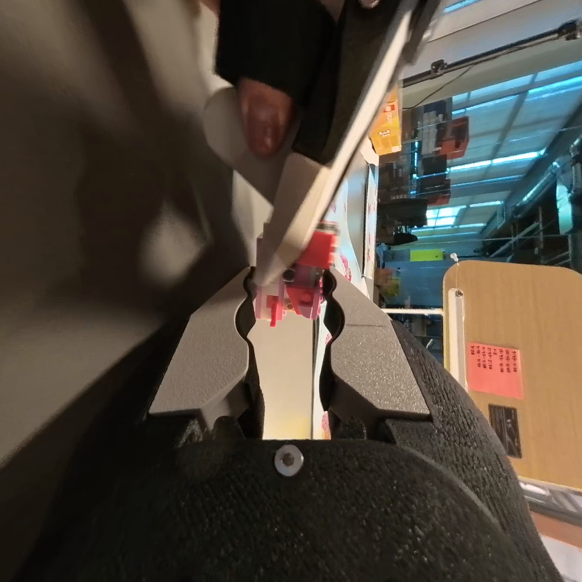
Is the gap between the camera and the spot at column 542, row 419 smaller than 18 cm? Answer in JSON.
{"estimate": false}
